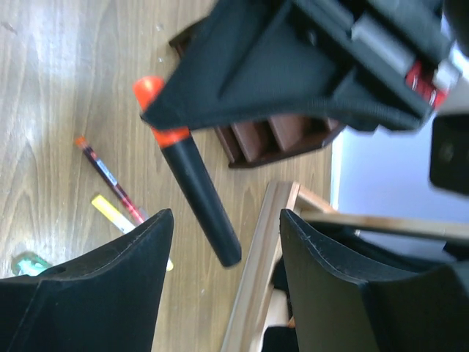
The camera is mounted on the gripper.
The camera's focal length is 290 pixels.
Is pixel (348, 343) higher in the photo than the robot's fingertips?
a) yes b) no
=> b
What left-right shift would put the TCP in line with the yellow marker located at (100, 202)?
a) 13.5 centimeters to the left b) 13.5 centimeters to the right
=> a
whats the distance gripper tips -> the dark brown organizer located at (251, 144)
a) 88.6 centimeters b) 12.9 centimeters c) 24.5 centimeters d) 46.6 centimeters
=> c
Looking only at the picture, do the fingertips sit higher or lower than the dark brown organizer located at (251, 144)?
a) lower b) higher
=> a
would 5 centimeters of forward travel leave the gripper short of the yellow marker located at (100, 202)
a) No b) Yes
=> b
